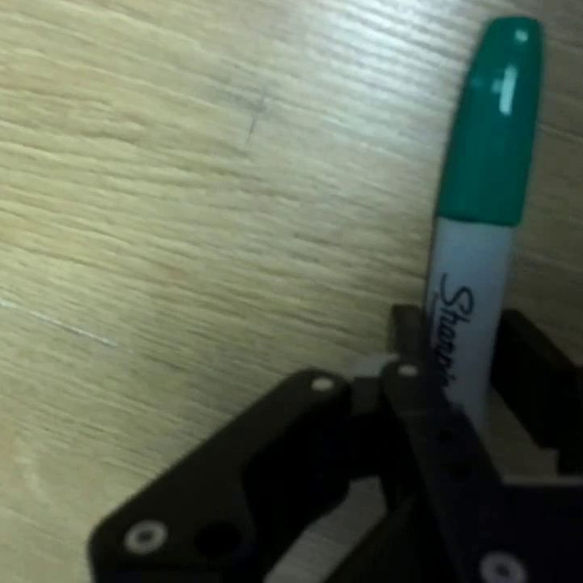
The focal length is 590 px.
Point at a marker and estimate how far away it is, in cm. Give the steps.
Location: (482, 195)
Opposite edges: (436, 215), (514, 227)
Size in pixels = sqrt((514 - 436)**2 + (227 - 215)**2) = 79 px
Actual size ~ 2.0 cm
Distance from the camera = focal length * actual size / size in pixels = 590 * 2.0 / 79 = 14.9 cm
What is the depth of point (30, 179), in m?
0.175
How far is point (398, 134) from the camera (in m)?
0.166
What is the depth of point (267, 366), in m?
0.179
